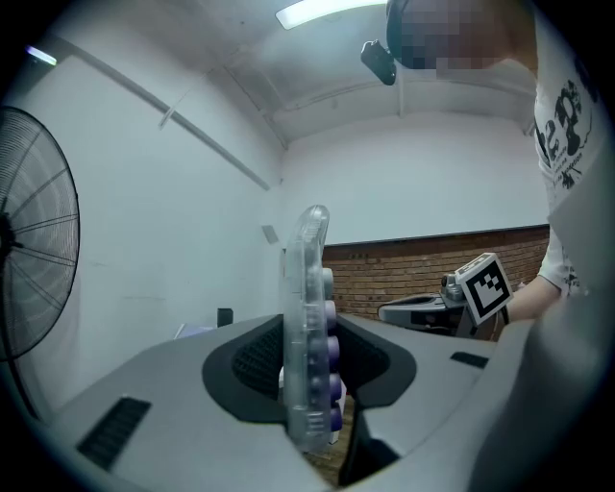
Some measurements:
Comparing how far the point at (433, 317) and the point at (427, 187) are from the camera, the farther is the point at (427, 187).
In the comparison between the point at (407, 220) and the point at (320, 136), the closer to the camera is the point at (407, 220).
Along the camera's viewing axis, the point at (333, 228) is 5.2 feet out.
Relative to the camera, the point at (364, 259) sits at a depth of 5.0 feet.
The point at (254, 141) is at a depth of 5.1 feet.
